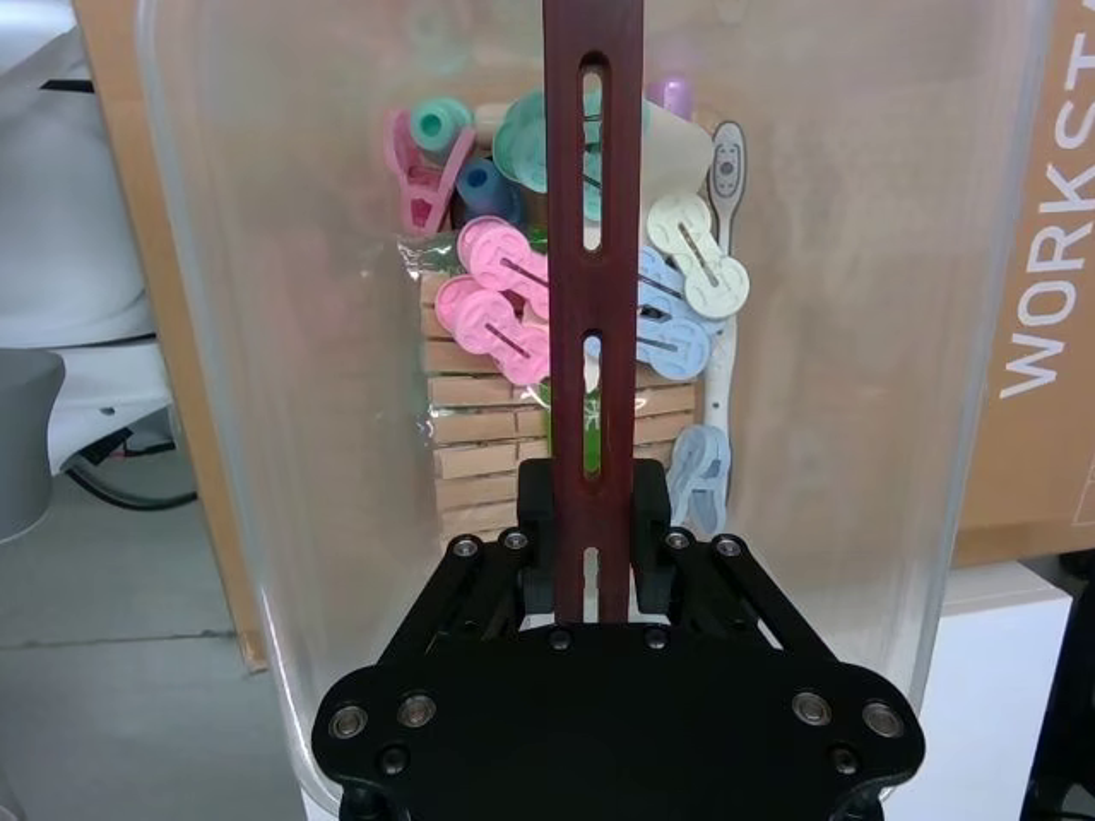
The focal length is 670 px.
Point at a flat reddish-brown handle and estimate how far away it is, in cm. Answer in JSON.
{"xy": [594, 259], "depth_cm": 14.8}
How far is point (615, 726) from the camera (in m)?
0.106
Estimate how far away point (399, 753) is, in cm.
10.5
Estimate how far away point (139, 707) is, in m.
0.989
